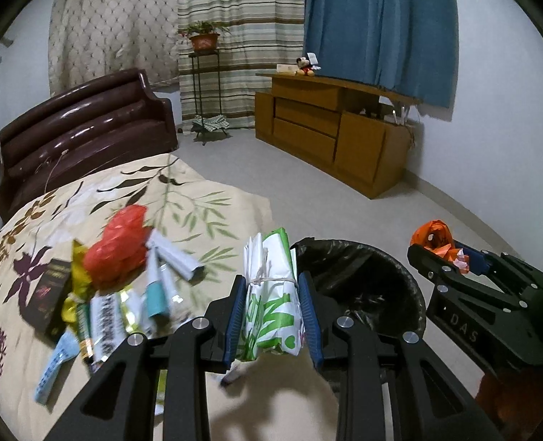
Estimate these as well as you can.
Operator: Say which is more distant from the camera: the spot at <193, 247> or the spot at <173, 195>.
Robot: the spot at <173, 195>
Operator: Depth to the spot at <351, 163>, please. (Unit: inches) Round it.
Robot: 53 inches
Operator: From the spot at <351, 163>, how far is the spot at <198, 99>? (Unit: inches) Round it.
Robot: 68 inches
